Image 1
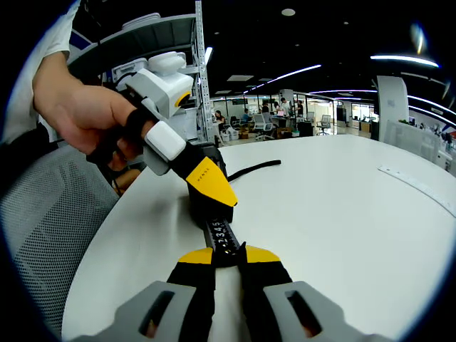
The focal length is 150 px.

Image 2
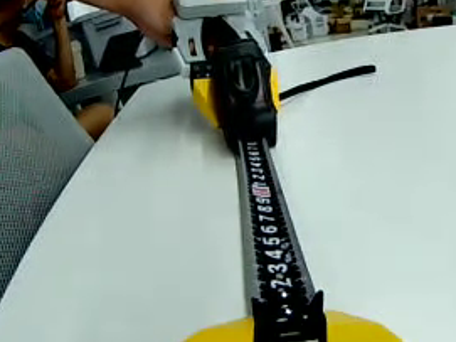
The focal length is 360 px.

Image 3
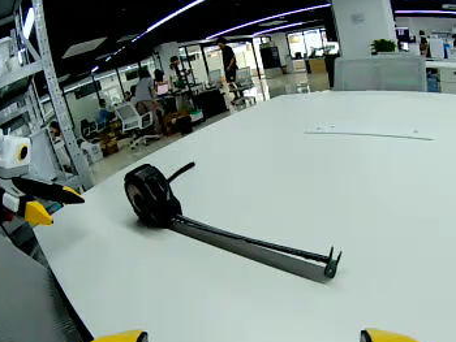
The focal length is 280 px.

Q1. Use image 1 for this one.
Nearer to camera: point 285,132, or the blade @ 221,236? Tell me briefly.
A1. the blade @ 221,236

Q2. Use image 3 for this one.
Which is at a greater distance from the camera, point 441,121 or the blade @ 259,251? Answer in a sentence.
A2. Point 441,121 is further away.

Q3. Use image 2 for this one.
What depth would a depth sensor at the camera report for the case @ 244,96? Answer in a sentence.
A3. The case @ 244,96 sits about 0.27 m away.

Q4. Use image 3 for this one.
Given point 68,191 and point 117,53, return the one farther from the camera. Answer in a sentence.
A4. That would be point 117,53.

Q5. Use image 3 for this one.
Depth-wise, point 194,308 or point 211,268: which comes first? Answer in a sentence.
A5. Point 194,308 is closer.

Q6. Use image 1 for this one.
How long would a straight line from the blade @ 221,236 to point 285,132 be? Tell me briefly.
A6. approx 4.45 m

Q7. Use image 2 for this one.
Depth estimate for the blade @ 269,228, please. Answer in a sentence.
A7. It's about 0.17 m away.

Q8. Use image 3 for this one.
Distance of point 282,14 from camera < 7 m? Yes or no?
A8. Yes

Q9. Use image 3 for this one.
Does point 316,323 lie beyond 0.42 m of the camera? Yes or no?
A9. No

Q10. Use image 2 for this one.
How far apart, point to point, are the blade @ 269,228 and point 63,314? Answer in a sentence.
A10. That's roughly 0.13 m.

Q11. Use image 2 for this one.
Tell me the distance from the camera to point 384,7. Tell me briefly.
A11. Around 3.84 m.

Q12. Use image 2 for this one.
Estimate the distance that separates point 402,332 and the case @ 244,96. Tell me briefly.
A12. roughly 0.21 m

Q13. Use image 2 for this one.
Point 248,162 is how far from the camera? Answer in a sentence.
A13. The depth is 0.24 m.

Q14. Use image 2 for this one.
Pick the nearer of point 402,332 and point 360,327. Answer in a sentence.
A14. The nearer one is point 360,327.

